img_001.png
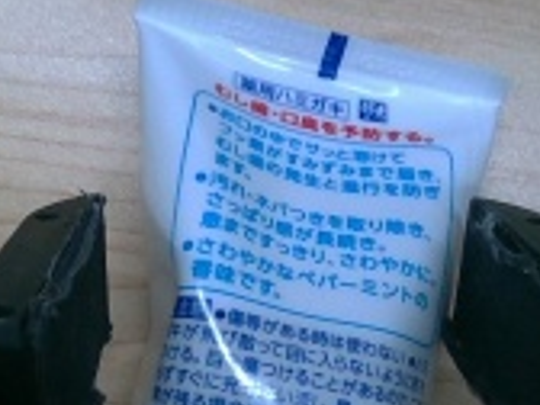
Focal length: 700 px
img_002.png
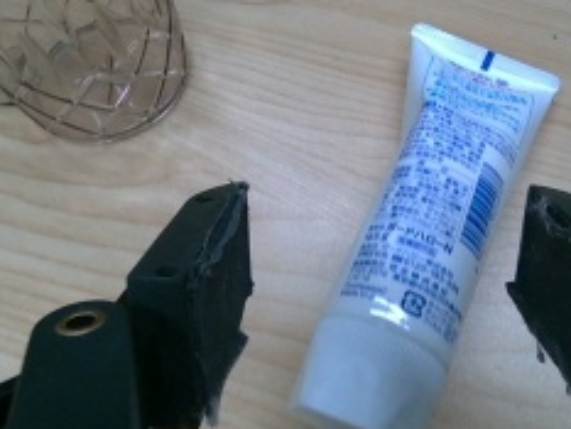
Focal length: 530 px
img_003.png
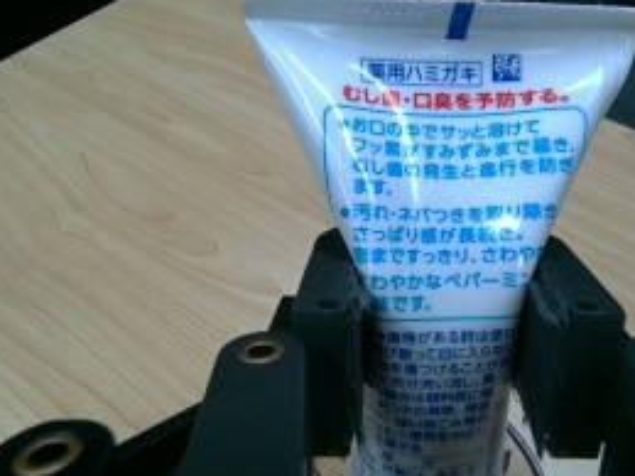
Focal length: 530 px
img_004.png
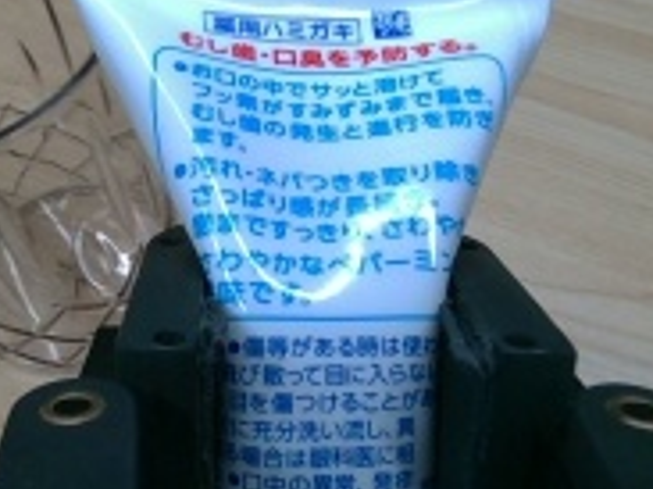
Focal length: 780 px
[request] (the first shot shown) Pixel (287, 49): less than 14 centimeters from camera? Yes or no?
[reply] yes
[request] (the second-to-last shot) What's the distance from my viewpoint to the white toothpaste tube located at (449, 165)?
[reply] Estimated at 8.2 centimeters.
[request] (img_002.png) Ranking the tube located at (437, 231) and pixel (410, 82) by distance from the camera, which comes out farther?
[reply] Pixel (410, 82) sits farther back.
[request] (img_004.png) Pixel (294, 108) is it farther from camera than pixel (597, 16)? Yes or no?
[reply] no
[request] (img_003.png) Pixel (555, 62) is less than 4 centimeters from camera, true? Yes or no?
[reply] no
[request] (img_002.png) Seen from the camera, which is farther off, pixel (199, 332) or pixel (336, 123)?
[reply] Pixel (336, 123) is more distant.
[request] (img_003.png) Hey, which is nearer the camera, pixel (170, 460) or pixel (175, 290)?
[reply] Pixel (170, 460), it seems.
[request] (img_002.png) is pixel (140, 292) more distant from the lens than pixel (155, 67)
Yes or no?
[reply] no
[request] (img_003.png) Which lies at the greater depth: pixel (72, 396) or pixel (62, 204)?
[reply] Pixel (62, 204) is more distant.
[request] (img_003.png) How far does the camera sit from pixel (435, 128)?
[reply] Somewhere near 8.2 centimeters.
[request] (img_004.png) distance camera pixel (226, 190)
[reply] 8.8 centimeters, roughly.
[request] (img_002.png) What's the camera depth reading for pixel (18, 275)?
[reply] It's 20.0 centimeters away.
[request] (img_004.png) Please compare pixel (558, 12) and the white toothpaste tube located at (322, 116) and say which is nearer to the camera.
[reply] That would be the white toothpaste tube located at (322, 116).
